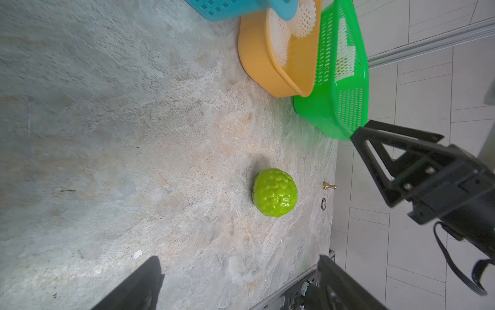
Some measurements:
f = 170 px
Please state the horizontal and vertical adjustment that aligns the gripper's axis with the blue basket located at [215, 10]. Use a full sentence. The gripper should go 1.1 inches to the left and 5.7 inches up.
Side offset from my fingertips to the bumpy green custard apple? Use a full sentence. Relative to the jaws, the side-to-side position of the bumpy green custard apple is 2.0 inches to the right.
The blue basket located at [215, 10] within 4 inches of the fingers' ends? Nope
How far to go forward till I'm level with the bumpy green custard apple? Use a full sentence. Along the gripper's pointing direction, the bumpy green custard apple lies ahead of the fingertips by 6.0 inches.
